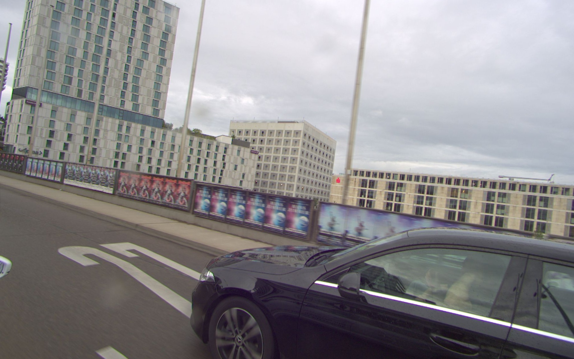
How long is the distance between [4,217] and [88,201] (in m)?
3.88

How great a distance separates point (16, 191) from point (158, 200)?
6586mm

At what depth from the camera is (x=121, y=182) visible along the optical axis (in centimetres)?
1048

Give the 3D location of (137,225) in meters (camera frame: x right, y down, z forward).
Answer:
(-3.85, 0.92, 7.51)

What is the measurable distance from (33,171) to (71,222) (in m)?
9.52

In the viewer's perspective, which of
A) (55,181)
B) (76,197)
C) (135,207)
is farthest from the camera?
(55,181)

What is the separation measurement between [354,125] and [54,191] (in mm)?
12661

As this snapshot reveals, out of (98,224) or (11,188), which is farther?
(11,188)

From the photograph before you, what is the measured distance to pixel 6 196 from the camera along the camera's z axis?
34.1 ft

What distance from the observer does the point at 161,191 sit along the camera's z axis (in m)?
9.34

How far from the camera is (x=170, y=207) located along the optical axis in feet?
30.0

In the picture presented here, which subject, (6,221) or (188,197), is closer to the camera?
(6,221)

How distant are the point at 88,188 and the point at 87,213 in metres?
3.51

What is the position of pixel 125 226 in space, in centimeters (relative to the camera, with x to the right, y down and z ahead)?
(-424, 96, 769)

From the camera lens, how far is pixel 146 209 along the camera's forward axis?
32.0 feet

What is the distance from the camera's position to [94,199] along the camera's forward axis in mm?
11252

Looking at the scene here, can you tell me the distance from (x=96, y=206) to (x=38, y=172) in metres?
6.87

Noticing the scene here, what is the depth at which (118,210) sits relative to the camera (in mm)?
9586

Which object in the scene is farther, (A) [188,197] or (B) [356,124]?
(A) [188,197]

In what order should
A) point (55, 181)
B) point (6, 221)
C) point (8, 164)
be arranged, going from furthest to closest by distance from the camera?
1. point (8, 164)
2. point (55, 181)
3. point (6, 221)

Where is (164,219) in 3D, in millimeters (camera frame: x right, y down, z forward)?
(-3746, 937, 8924)

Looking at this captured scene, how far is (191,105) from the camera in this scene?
9872mm

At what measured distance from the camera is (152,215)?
9408mm
